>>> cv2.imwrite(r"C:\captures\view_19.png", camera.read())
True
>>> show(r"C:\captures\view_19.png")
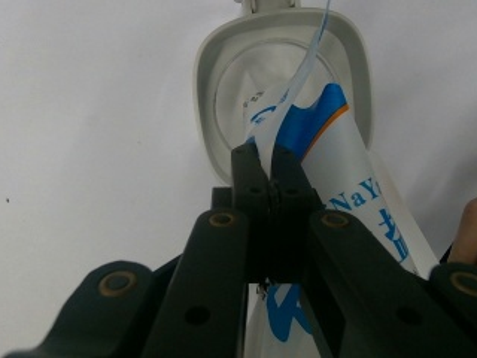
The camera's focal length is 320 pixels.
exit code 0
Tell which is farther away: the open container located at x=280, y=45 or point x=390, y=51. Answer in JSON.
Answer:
{"answer": "point x=390, y=51"}
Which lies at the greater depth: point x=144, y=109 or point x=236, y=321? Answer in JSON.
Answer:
{"answer": "point x=144, y=109"}
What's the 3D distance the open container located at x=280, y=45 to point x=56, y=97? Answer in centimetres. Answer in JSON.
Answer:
{"answer_cm": 17}
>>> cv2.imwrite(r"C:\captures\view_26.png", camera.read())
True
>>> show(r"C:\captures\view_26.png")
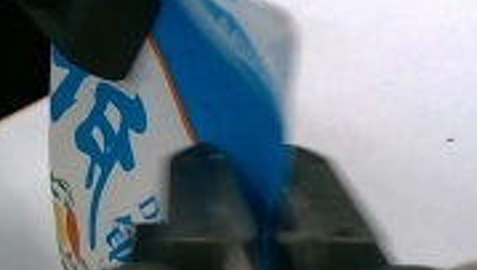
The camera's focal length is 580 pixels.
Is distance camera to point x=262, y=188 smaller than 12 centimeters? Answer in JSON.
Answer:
{"answer": true}
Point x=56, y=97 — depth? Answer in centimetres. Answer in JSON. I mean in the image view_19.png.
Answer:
{"answer_cm": 23}
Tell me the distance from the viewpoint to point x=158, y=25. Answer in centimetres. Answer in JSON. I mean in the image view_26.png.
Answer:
{"answer_cm": 14}
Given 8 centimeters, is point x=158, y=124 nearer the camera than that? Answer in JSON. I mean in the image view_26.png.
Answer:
{"answer": false}
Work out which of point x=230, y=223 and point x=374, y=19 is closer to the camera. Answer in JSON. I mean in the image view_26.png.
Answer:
{"answer": "point x=230, y=223"}
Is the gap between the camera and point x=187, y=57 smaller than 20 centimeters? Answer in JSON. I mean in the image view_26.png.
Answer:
{"answer": true}
